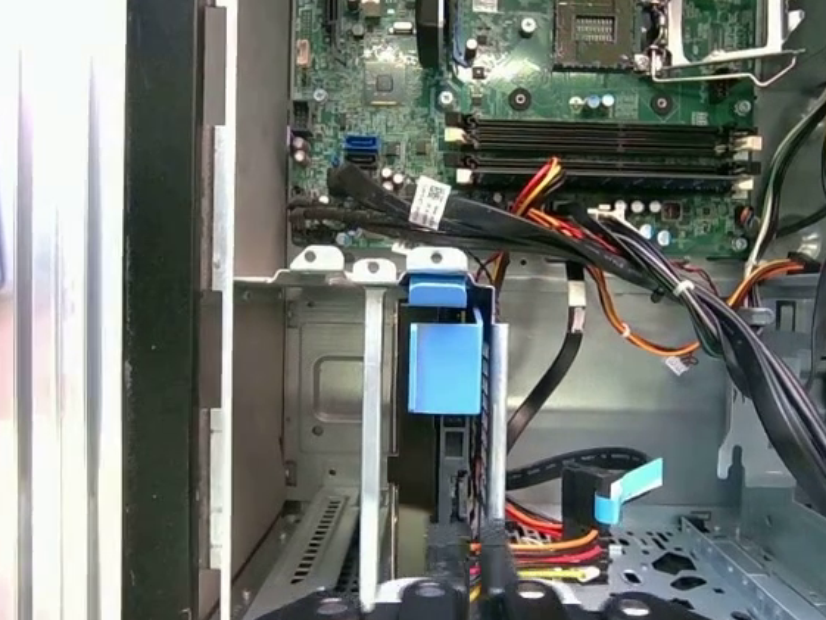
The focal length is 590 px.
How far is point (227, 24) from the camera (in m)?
0.156
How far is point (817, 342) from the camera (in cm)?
23.5
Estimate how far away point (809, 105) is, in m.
0.314
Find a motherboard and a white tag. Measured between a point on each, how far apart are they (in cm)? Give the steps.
Motherboard: pixel (461, 68), depth ≈ 30.5 cm
White tag: pixel (429, 203), depth ≈ 23.4 cm
Difference in the image plane ≈ 8.5 cm
Depth difference = 30.5 − 23.4 = 7.1 cm
Distance = √(difference in the image plane² + depth difference²) = √(8.5² + 7.1²) = 11.1 cm
